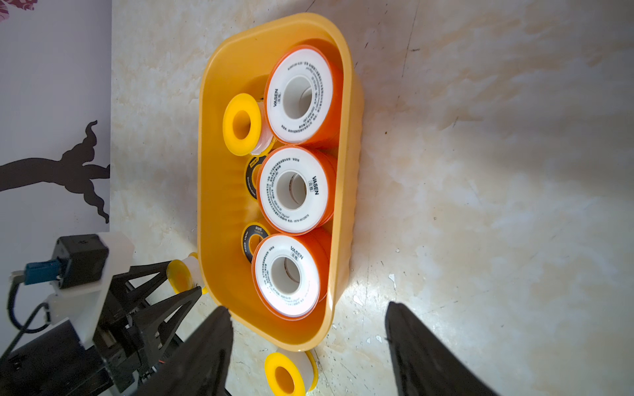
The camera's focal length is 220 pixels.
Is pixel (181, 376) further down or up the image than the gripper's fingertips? Pixel (181, 376) is further down in the image.
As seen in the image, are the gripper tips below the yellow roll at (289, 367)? No.
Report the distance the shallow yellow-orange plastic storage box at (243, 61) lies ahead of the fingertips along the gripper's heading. Something like 187 millimetres.
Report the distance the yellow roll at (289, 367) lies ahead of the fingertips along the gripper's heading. Something like 72 millimetres.
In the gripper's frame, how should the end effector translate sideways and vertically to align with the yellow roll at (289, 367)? Move 23 millimetres left and 178 millimetres down.
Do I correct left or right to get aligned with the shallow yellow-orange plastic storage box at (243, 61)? From what I can see, left.
